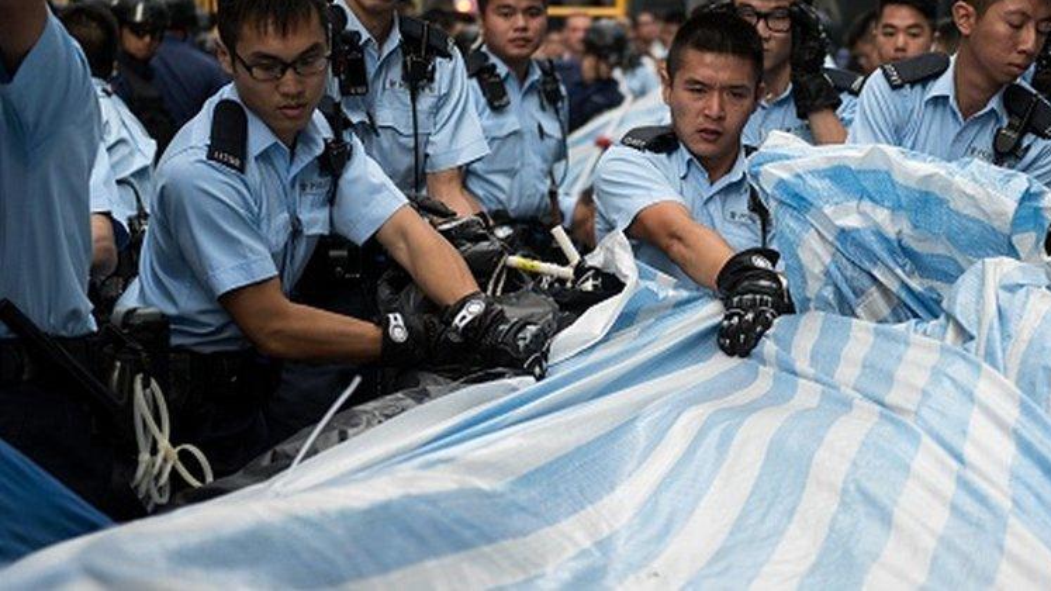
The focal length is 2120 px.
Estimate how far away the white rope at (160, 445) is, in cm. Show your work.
Edge pixels: (136, 374), (193, 489)
True span ≈ 27.3 cm
Apparent span = √((193 − 136)² + (489 − 374)²) = 128 px
Distance = focal length × true span ÷ apparent span = 2120 × 27.3 ÷ 128 = 452.2 cm
